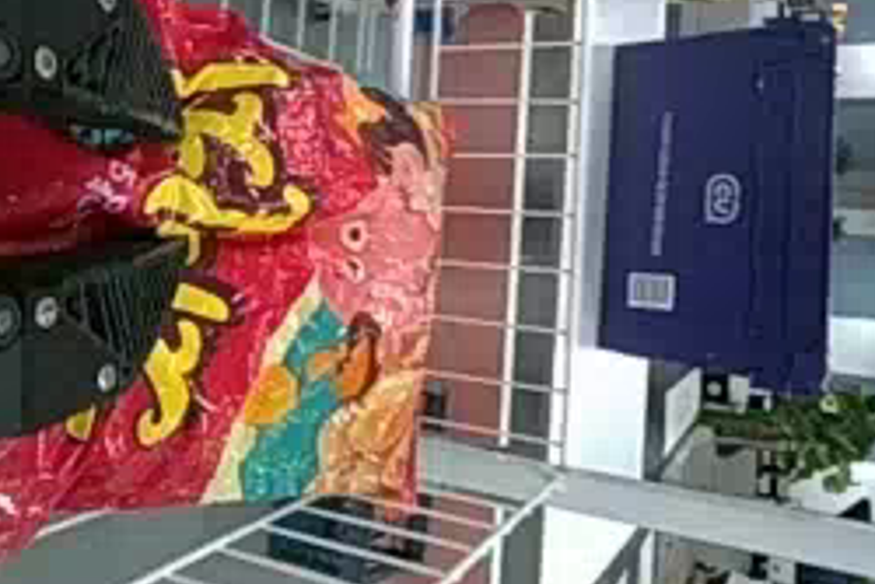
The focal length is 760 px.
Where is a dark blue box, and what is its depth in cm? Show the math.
Position in the image: (722, 96)
Edge pixels: (712, 370), (724, 38)
Size in pixels = √((724 − 712)² + (370 − 38)²) = 332 px
Real size ≈ 49.6 cm
Distance from the camera = focal length × real size ÷ size in pixels = 760 × 49.6 ÷ 332 = 113.5 cm
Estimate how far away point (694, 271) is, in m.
1.13
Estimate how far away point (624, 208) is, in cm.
120.8
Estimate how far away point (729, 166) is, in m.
1.13
